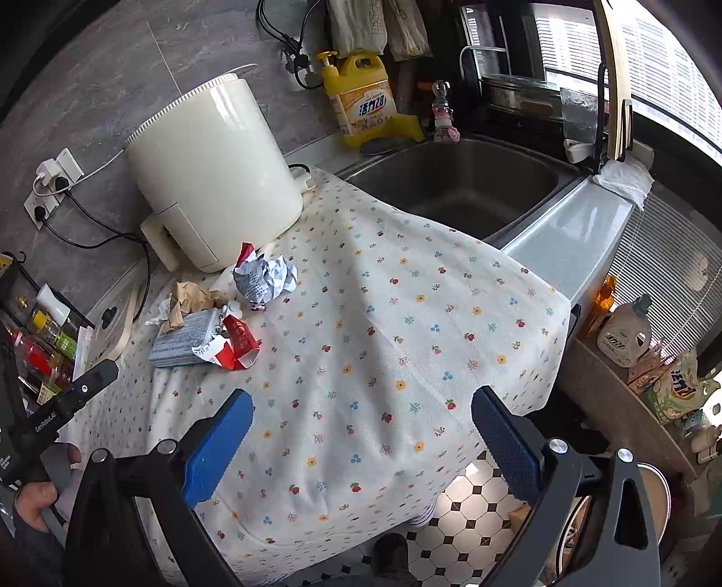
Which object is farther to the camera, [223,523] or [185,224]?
[185,224]

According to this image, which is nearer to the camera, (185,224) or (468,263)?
(468,263)

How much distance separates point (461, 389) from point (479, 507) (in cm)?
95.1

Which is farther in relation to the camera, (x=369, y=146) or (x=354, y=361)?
(x=369, y=146)

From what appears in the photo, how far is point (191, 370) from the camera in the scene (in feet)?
0.91

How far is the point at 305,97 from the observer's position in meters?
0.46

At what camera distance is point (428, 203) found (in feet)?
1.87

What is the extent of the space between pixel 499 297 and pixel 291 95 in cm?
56.2

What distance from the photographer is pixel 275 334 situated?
27.2cm

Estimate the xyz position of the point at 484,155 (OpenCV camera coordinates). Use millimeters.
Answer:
(245, -305, 449)

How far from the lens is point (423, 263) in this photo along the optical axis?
0.26m

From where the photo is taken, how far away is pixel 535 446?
6.5 cm

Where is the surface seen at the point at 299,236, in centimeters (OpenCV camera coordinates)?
(-8.6, -10.1, 37.2)

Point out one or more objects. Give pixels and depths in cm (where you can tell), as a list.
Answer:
- bin (656, 500)
- yellow detergent bottle (361, 100): 45.8 cm
- cloth (384, 339): 21.9 cm
- steel sink (456, 181): 52.9 cm

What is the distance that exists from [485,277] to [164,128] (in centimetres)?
38.6

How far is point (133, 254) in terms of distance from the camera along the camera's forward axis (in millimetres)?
456

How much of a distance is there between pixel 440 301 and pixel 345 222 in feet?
0.54

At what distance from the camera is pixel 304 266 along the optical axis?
32.8 cm
